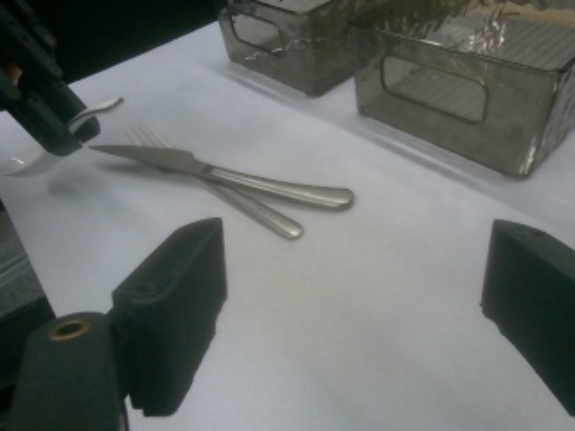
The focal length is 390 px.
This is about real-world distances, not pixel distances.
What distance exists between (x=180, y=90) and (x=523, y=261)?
1.318ft

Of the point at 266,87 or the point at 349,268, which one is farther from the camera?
the point at 266,87

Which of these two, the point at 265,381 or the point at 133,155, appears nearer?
the point at 265,381

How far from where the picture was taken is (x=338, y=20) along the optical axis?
0.333 metres

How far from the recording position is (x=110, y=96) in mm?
440

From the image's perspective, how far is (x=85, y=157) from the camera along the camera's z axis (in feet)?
1.189

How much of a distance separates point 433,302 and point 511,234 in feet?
0.404

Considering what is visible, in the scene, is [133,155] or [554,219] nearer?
[554,219]

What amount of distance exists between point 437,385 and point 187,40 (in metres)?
0.500

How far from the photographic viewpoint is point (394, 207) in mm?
251

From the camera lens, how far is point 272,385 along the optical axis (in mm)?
187

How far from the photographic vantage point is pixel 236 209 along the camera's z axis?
0.912ft

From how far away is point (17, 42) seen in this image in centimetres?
26.8

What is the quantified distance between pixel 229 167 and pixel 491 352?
223mm

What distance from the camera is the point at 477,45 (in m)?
0.376

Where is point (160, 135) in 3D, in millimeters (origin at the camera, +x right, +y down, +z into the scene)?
(-114, -73, 365)

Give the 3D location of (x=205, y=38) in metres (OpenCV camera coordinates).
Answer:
(-0.104, -0.228, 0.510)
